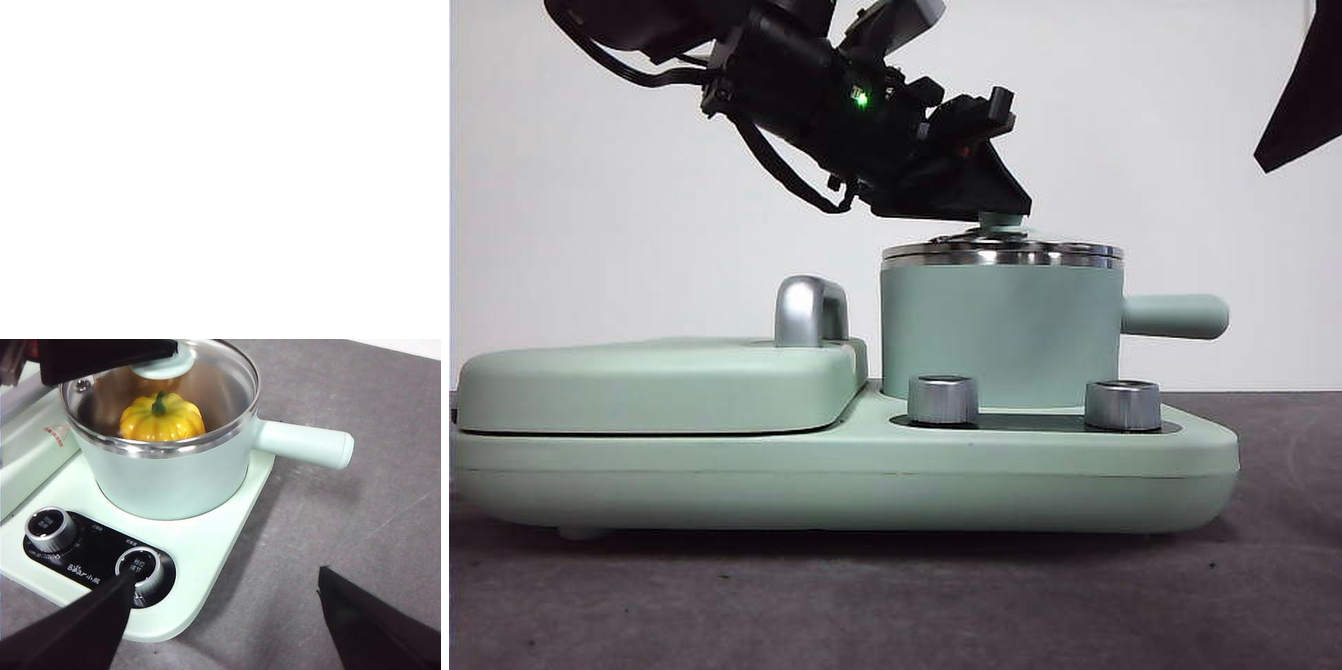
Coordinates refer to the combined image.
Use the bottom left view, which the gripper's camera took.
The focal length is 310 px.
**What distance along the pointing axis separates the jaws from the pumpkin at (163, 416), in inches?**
8 in.

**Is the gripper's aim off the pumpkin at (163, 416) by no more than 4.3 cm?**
No.

